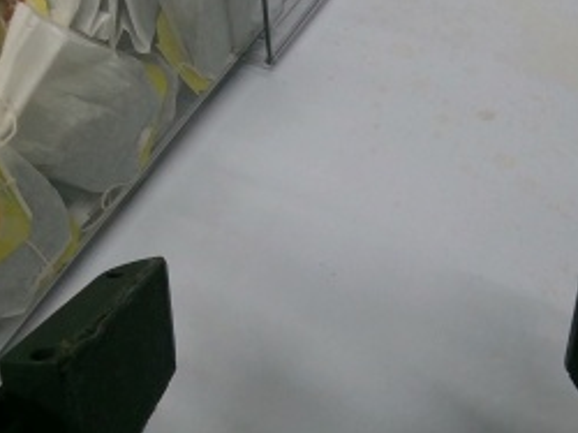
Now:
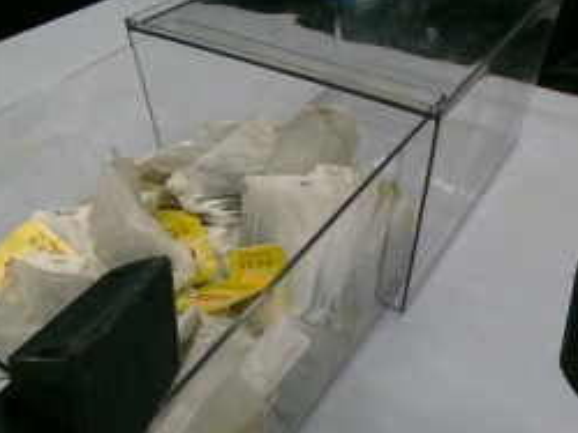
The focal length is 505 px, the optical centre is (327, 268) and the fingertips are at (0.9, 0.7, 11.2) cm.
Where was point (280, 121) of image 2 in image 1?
out of view
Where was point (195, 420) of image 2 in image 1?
out of view
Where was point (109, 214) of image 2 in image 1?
out of view
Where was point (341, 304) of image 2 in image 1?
[142, 12]
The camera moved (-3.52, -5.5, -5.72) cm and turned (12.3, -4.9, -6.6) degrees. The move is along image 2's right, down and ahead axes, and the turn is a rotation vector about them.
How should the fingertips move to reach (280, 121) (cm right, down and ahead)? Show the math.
Match in image 1: out of view, so can't triangulate
Estimated depth ≈ 24.5 cm
Right of the camera = (x - centre x) × depth / focal length = (280 - 327) × 24.5 / 505 = -2.3 cm
Down from the camera = (y - centre y) × depth / focal length = (121 - 268) × 24.5 / 505 = -7.1 cm
From the fingertips = (right, down, depth) - fingertips = (-2.3, -7.1, 24.5) - (0.9, 0.7, 11.2) = (-3.2, -7.8, 13.3) cm
Would the fingertips close on that exact spot? no
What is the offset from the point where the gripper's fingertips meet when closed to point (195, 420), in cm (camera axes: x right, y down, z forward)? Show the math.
Match in image 1: out of view, so can't triangulate
Estimated depth ≈ 12.6 cm
Right of the camera = (x - centre x) × depth / focal length = (195 - 327) × 12.6 / 505 = -3.3 cm
Down from the camera = (y - centre y) × depth / focal length = (420 - 268) × 12.6 / 505 = 3.8 cm
From the fingertips = (right, down, depth) - fingertips = (-3.3, 3.8, 12.6) - (0.9, 0.7, 11.2) = (-4.2, 3.1, 1.4) cm
Would the fingertips close on that exact spot? no
